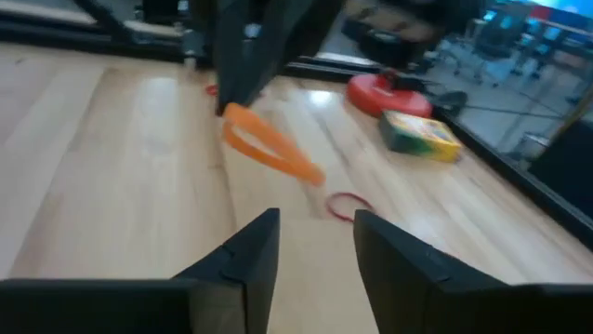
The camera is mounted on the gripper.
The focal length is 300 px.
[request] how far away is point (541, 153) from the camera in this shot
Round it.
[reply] 210 centimeters
